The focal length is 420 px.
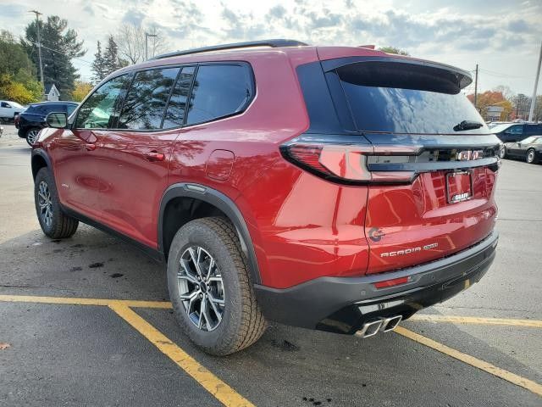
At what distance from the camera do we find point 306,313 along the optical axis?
2119 mm

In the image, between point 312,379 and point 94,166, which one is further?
point 94,166

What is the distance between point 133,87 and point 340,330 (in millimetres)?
2612

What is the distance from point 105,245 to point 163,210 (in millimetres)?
2221

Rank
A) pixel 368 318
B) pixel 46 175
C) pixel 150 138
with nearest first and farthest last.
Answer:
pixel 368 318
pixel 150 138
pixel 46 175

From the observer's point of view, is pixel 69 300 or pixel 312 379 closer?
pixel 312 379

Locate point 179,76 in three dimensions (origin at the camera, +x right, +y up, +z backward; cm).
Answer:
(-67, 92, -306)

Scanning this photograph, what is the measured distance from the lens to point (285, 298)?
2.16 metres

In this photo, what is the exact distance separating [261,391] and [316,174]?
50.3 inches

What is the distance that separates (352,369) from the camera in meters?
2.61

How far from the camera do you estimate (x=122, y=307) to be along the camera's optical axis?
3.31m

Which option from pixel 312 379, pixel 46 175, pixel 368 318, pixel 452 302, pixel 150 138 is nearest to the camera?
pixel 368 318

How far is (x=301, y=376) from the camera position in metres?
2.51

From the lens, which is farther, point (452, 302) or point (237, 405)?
point (452, 302)

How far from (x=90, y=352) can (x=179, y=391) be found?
72 cm

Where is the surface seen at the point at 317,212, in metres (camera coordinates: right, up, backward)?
(0.22, -0.04, -2.00)

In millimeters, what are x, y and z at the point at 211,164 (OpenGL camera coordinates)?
(-350, 226, -2473)

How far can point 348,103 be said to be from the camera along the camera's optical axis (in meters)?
2.08

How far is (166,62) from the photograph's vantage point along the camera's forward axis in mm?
3277

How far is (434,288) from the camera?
7.30 feet

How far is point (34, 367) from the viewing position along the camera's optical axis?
2.49 m

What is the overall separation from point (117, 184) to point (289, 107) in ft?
6.14

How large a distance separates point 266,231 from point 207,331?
89 centimetres
